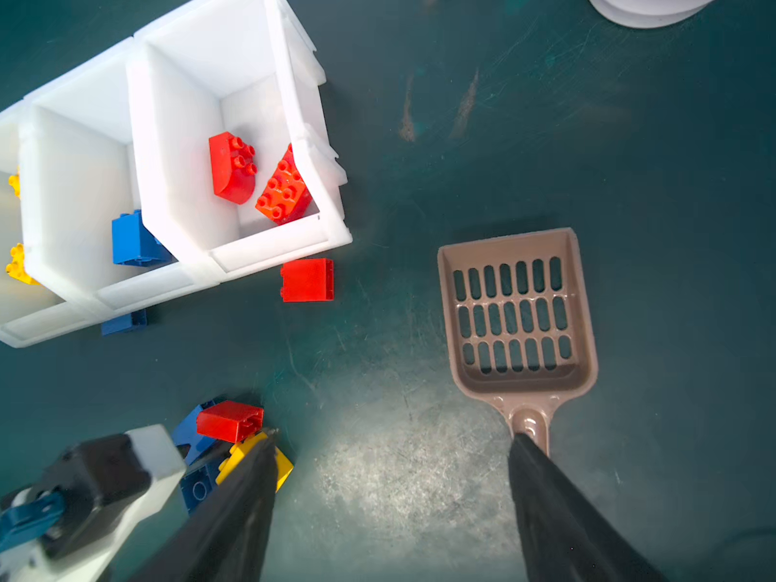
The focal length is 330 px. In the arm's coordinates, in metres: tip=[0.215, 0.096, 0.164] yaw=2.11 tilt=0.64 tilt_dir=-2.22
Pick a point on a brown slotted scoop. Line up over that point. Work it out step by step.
Brown slotted scoop: pixel (514, 296)
Spot straight below the gripper: (438, 367)
Gap right in the image ≈ 0.055 m
Gap up in the image ≈ 0.049 m
Image right, in the arm's axes = (cos(yaw), sin(yaw)) = (cos(2.11), sin(2.11)) = (-0.513, 0.858)
Image up, in the arm's axes = (-sin(yaw), cos(yaw)) = (-0.858, -0.513)
Move = gap right * image right + gap up * image up = 0.055 * (-0.513, 0.858) + 0.049 * (-0.858, -0.513) = (-0.070, 0.022) m
New position = tip + move = (0.215, 0.096) + (-0.070, 0.022) = (0.145, 0.118) m
Length of the move = sqrt((-0.070)^2 + 0.022^2) = 0.073 m
Already lined up (within 0.02 m)? 0.073 >= 0.02, so no
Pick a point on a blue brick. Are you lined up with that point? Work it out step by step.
Blue brick: pixel (129, 322)
Spot straight below the gripper: (438, 367)
Gap right in the image ≈ -0.284 m
Gap up in the image ≈ 0.031 m
Image right, in the arm's axes = (cos(yaw), sin(yaw)) = (cos(2.11), sin(2.11)) = (-0.513, 0.858)
Image up, in the arm's axes = (-sin(yaw), cos(yaw)) = (-0.858, -0.513)
Move = gap right * image right + gap up * image up = -0.284 * (-0.513, 0.858) + 0.031 * (-0.858, -0.513) = (0.119, -0.260) m
New position = tip + move = (0.215, 0.096) + (0.119, -0.260) = (0.334, -0.164) m
Length of the move = sqrt(0.119^2 + (-0.260)^2) = 0.286 m
Lined up (within 0.02 m)? 0.286 >= 0.02, so no
